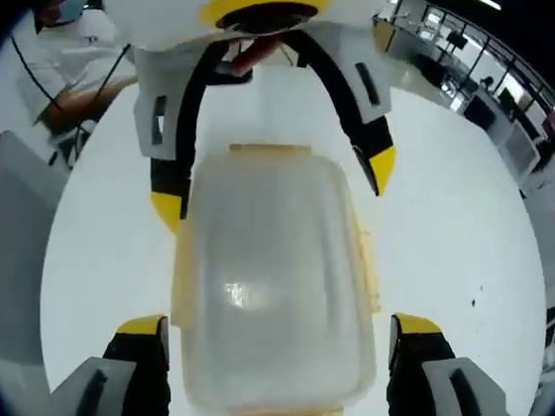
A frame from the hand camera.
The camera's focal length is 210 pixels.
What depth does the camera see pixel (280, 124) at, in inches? 10.9
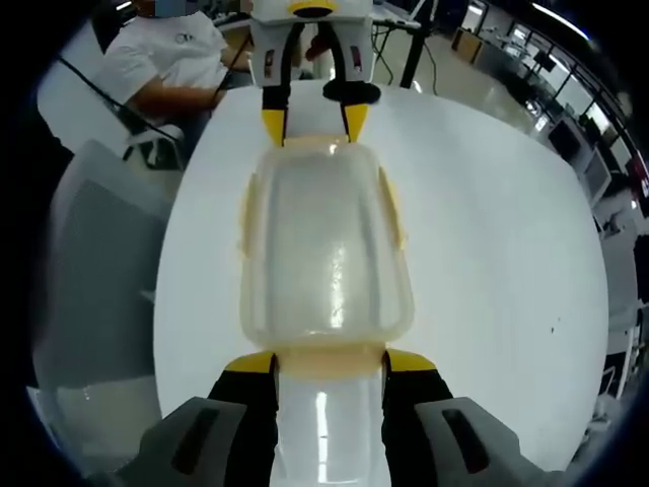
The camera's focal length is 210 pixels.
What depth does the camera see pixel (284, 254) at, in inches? 7.1
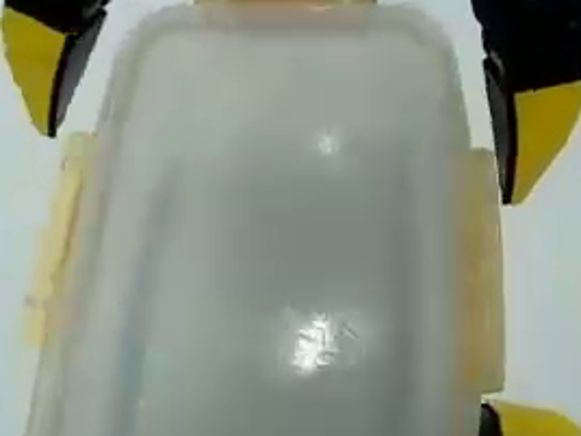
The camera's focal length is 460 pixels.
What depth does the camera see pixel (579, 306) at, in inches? 6.5
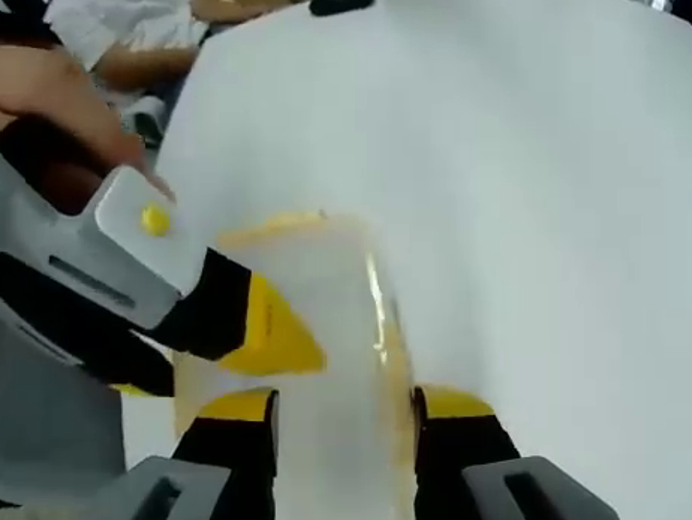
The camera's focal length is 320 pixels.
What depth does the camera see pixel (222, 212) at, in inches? 10.4
